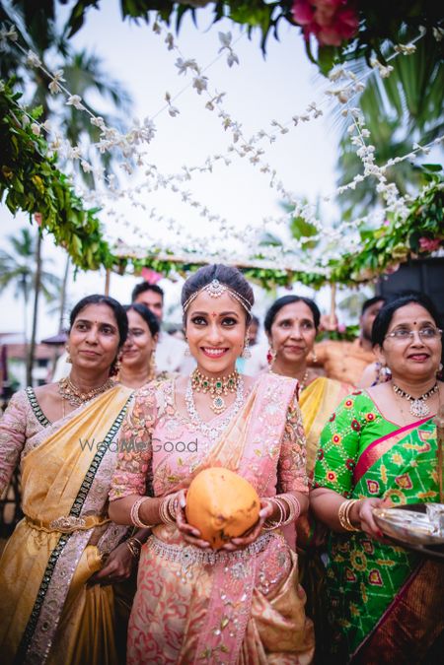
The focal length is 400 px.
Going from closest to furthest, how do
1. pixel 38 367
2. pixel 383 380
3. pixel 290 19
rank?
pixel 290 19, pixel 383 380, pixel 38 367

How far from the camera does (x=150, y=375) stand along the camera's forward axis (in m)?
4.23

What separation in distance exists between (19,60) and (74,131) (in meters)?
6.97

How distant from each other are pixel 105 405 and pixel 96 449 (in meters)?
0.32

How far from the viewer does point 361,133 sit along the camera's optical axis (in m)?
2.43

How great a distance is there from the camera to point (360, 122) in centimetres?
243

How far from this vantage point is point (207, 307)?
2.06 meters

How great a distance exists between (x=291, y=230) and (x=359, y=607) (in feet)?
39.8

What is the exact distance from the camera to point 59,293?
117 feet

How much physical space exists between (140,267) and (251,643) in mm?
4494

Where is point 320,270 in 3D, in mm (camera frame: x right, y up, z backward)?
(1418, 898, -5805)

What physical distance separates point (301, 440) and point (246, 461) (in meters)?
0.36

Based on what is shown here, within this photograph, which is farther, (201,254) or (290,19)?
(201,254)

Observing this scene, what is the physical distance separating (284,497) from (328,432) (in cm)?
58

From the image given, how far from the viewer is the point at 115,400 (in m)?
2.70

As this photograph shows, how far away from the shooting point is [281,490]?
2029 millimetres

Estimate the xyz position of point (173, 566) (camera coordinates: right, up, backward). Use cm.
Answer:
(-22, -106, -182)

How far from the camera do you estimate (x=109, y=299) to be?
9.48 feet

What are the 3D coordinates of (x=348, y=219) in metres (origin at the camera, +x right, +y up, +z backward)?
(5.41, 4.84, -17.16)

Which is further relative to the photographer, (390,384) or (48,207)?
(48,207)

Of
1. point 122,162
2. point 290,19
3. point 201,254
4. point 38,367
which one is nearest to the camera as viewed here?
point 290,19

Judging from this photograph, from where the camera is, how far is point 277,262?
18.8 feet

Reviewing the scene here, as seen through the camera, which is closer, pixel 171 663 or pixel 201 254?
pixel 171 663
